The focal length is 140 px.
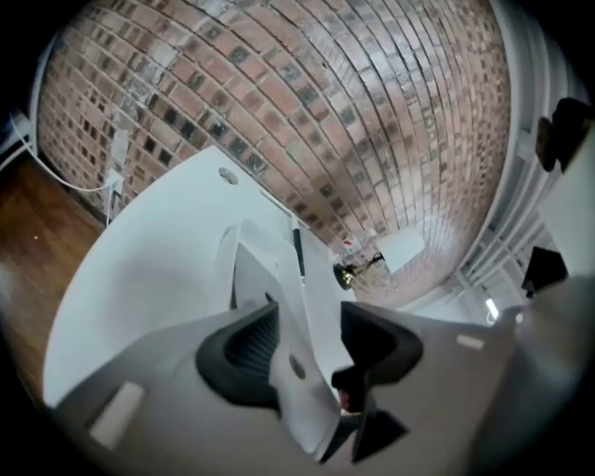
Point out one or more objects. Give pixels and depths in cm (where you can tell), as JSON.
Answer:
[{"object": "brick wall", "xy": [325, 112], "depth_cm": 29.8}, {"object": "lid", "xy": [296, 346]}]

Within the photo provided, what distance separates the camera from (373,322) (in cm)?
7.2

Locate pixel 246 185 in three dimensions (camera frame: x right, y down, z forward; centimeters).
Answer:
(-14.9, -14.0, 35.2)

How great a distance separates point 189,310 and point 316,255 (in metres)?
0.43

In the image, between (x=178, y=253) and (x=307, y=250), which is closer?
(x=178, y=253)

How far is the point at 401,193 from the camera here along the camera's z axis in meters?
0.52

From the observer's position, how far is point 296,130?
0.33 meters

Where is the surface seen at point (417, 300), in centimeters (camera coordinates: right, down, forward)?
(174.2, 96.0, 163.4)

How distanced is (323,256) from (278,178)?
34.4 centimetres

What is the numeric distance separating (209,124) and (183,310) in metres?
0.43

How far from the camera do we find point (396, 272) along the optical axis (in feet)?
3.57

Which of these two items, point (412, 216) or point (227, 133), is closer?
point (227, 133)

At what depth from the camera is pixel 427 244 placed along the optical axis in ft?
2.86

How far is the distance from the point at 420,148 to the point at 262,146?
56.2 centimetres

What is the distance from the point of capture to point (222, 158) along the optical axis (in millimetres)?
314

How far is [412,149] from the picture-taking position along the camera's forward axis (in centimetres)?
38.0

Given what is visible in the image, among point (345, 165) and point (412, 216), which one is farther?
point (412, 216)

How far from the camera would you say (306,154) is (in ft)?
1.24
